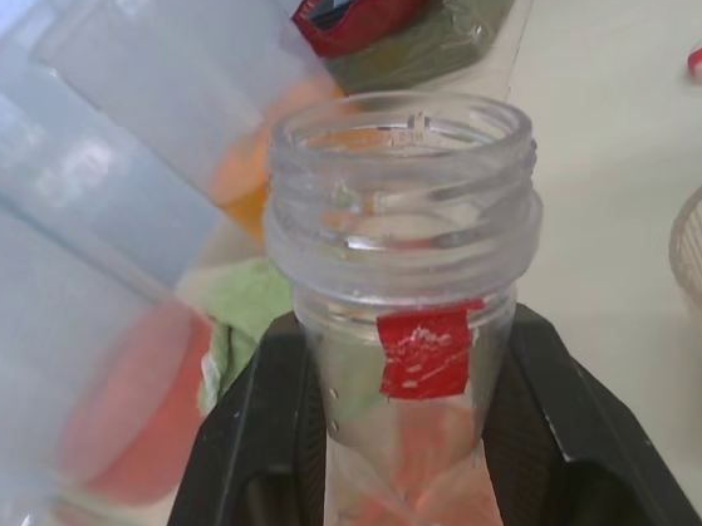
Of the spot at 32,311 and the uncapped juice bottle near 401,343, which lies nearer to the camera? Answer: the uncapped juice bottle near 401,343
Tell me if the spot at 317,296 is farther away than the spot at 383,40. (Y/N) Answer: N
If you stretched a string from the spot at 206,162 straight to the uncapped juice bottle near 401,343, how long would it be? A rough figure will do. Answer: 367 mm
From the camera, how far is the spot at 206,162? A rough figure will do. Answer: 398 mm
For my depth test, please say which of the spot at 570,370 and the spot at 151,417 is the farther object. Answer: the spot at 151,417
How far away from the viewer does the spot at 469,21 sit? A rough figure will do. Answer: 447 mm
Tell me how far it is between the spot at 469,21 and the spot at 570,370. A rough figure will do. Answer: 453 mm
